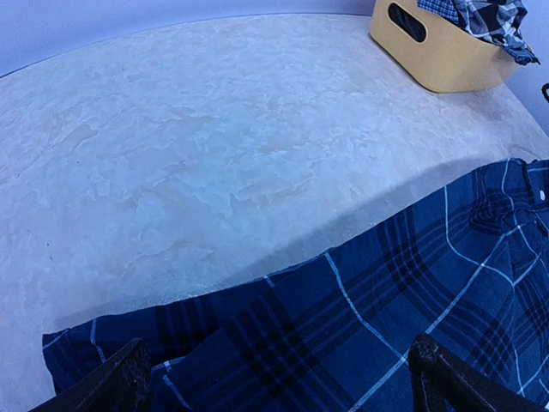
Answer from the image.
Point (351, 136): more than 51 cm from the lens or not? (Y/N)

N.

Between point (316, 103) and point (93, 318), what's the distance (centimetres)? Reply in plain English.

distance from point (316, 103) to point (93, 318) is roughly 30.5 cm

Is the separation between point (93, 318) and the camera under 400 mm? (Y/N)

Y.

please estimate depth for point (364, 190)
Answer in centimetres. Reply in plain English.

The z-distance from the camera to point (364, 190) is 27.9 cm.

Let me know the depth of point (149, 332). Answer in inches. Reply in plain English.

The distance between the lens and point (149, 332) is 6.5 in.

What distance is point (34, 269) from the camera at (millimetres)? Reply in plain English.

The range from the camera to point (34, 269) is 192 mm.

